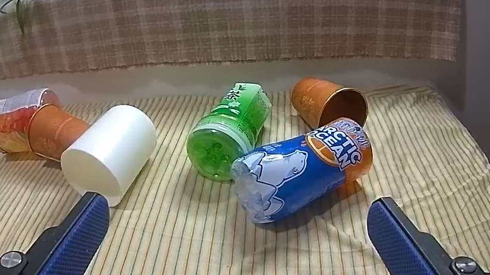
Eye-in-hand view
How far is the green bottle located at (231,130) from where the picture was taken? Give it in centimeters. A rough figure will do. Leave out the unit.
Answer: 30
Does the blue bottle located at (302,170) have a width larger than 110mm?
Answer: No
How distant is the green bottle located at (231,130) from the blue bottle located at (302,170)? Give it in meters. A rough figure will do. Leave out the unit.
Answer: 0.08
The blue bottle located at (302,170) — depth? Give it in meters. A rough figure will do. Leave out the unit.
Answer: 0.25
